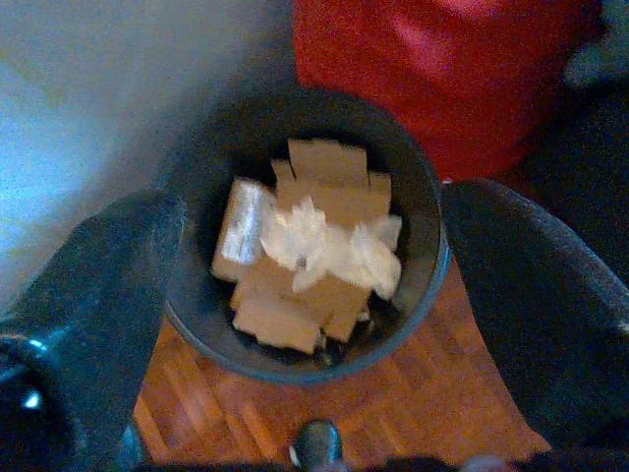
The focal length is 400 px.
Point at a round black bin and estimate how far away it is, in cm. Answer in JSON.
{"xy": [248, 133], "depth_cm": 45.1}
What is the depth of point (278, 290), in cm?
50.2
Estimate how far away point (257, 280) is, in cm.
51.2
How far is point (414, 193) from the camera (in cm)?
42.3
